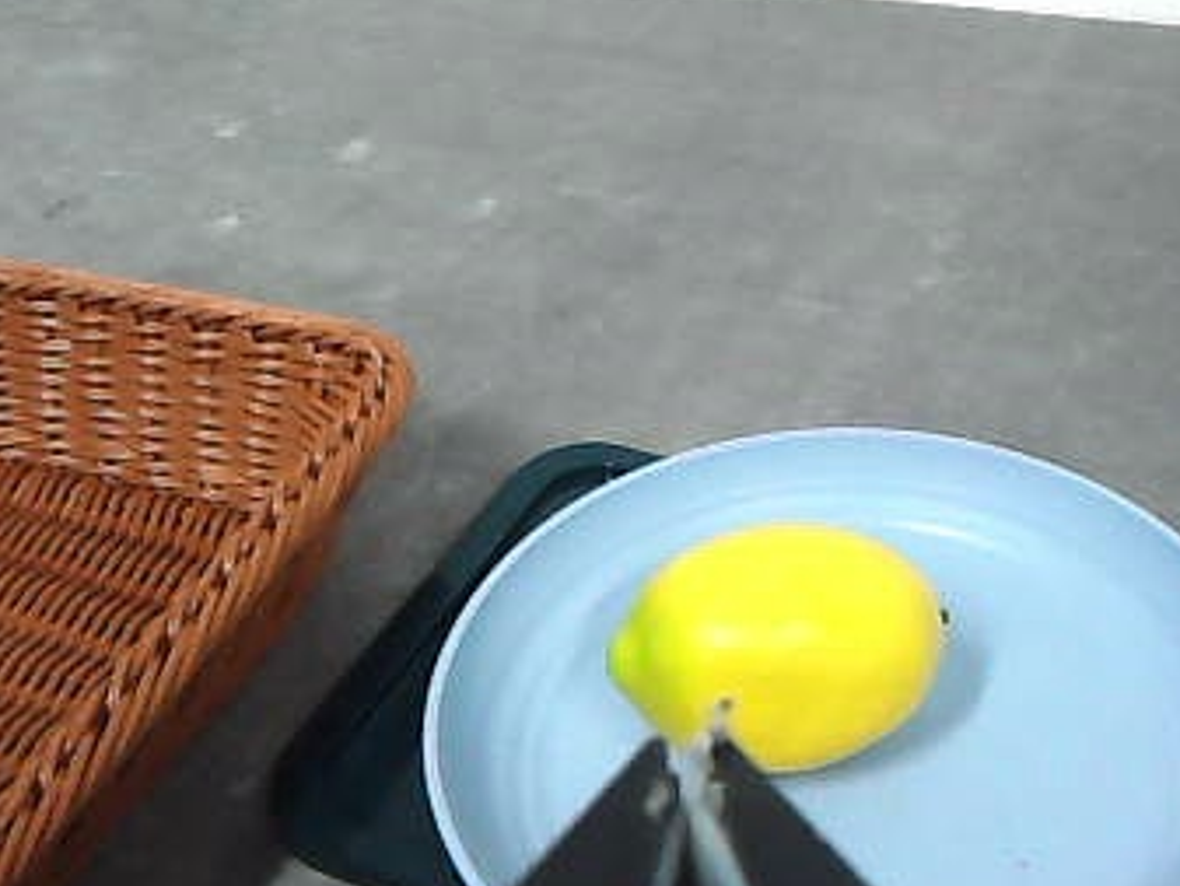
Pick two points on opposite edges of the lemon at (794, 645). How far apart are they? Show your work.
Real size ≈ 6.9 cm
Edges: (636, 601), (930, 684)
Size in pixels = √((930 - 636)² + (684 - 601)²) = 305 px
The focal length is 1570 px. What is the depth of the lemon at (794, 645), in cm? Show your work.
Depth = focal length · real size / size in pixels = 1570 · 6.9 / 305 = 35.5 cm
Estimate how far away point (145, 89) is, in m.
0.724
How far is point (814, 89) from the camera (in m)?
0.673
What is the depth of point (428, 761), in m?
0.353
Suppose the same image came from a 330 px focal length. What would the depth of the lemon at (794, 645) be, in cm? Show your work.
Depth = focal length · real size / size in pixels = 330 · 6.9 / 305 = 7.5 cm
